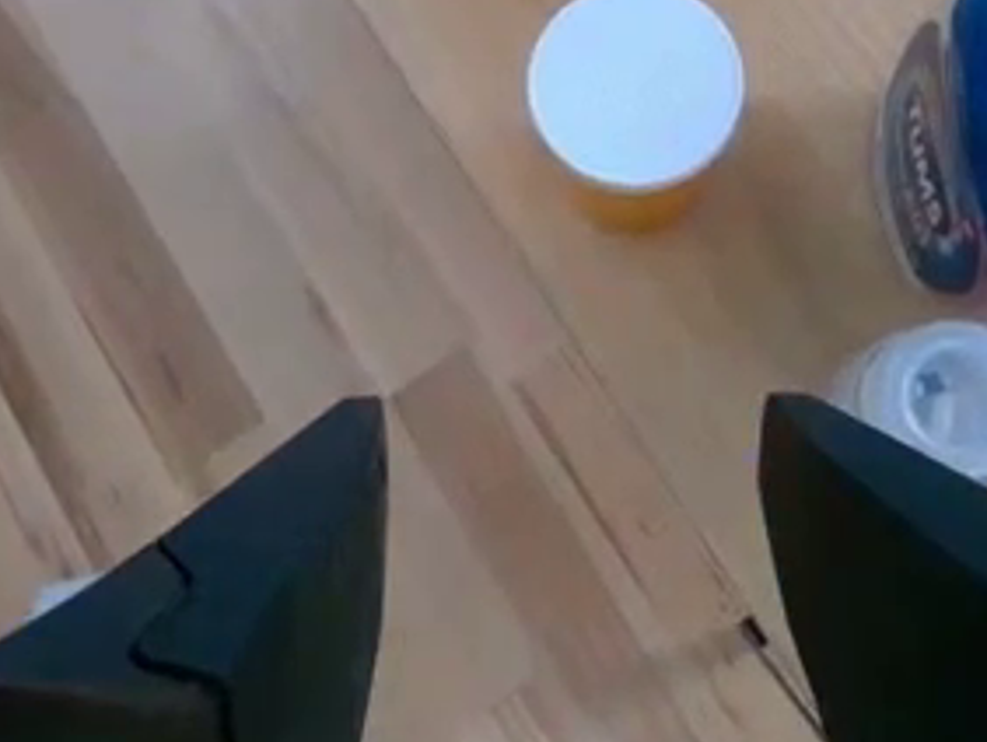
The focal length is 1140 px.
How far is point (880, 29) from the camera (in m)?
0.30
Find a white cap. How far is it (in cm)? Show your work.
Position in the image: (638, 89)
Edges: (560, 9), (711, 160)
Size in the image = √((711 - 560)² + (160 - 9)²) = 214 px
True size ≈ 4.6 cm
Distance from the camera = focal length × true size / size in the image = 1140 × 4.6 / 214 = 24.5 cm
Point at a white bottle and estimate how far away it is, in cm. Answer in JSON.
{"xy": [939, 383], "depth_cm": 23.4}
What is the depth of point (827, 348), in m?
0.29
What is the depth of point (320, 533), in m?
0.08
